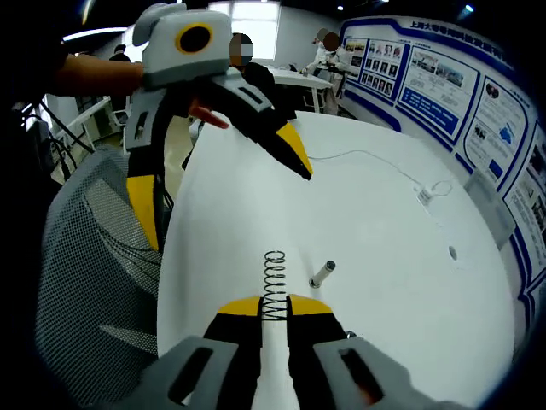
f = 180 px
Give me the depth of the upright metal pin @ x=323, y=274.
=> ~190 millimetres
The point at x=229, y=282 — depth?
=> ~212 millimetres
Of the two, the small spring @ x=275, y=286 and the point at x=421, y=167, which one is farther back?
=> the point at x=421, y=167
